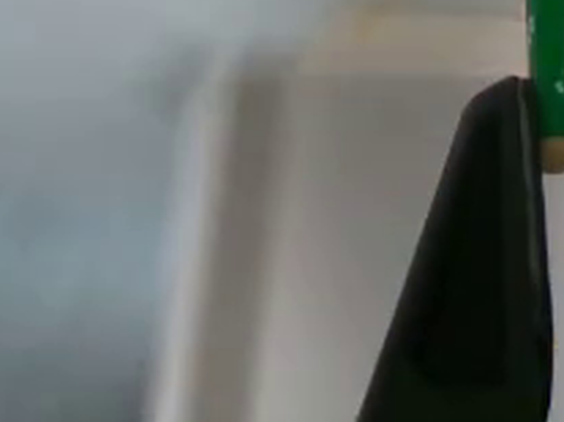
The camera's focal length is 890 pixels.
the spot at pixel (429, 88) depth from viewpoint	68.0cm
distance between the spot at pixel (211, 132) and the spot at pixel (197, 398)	15.6cm
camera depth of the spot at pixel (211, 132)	55.8cm
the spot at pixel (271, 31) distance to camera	48.1cm
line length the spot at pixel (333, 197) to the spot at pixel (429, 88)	11.0cm
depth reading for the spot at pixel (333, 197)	68.6cm
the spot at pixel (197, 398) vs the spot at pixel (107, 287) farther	The spot at pixel (107, 287)
